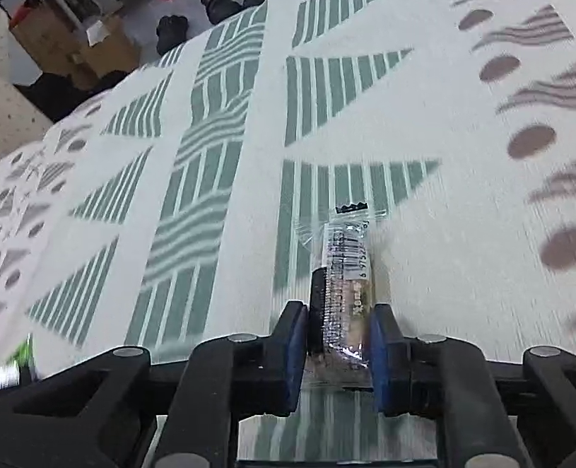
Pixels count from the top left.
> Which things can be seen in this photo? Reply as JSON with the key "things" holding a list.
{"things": ["black gripper fingers", "small slim packet", "patterned cloth"]}
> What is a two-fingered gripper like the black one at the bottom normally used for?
Grasping and picking up objects
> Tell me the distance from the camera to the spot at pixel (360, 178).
Along the camera's viewing axis, the spot at pixel (360, 178) is 20.5 cm out.
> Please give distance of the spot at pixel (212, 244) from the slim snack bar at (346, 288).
The estimated distance from the slim snack bar at (346, 288) to the spot at pixel (212, 244) is 10.7 cm.
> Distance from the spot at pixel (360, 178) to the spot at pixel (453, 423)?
As the crow flies, the spot at pixel (453, 423) to the spot at pixel (360, 178) is 14.5 cm.
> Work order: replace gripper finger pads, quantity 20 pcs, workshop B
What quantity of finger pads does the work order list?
20 pcs
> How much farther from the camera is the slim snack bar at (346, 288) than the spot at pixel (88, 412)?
Compared with the spot at pixel (88, 412), the slim snack bar at (346, 288) is farther from the lens by 6.4 cm.
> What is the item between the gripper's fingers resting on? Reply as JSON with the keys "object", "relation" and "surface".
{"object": "small wrapped packet", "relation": "on", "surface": "white cloth with green patterns"}
